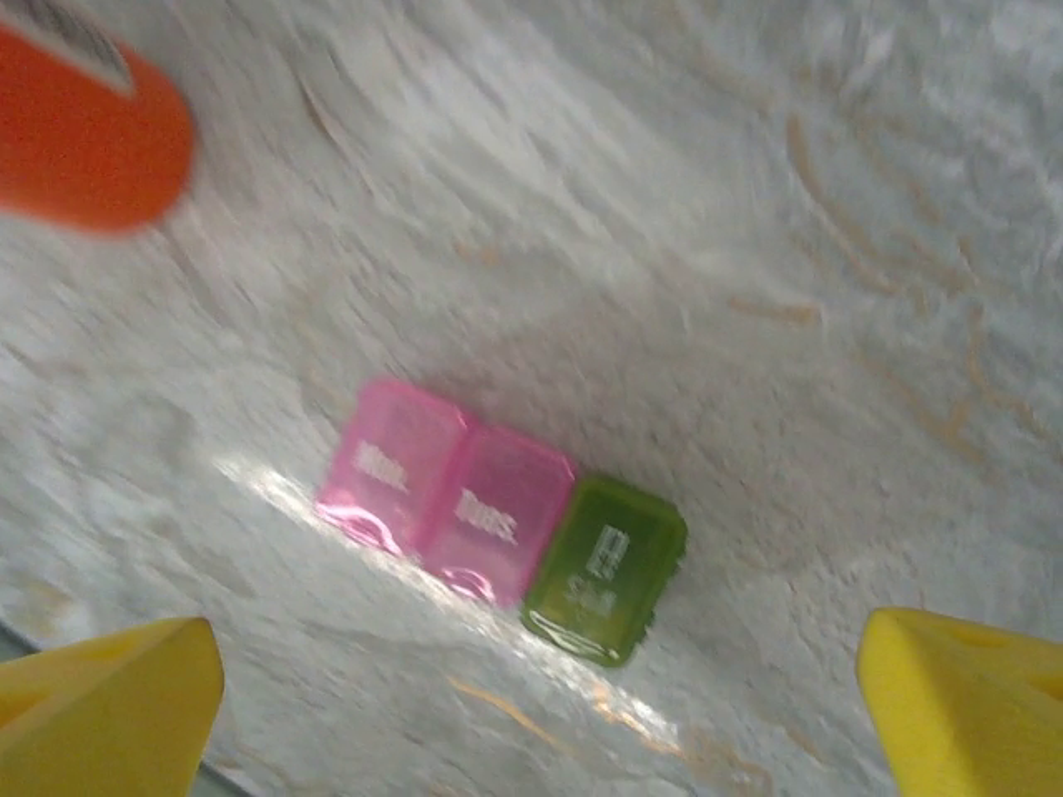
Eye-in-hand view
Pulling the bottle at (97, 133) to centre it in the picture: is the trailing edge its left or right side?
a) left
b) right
a
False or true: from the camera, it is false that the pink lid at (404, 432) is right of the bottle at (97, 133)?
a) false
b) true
a
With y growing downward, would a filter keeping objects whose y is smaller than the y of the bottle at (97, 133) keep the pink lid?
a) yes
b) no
b
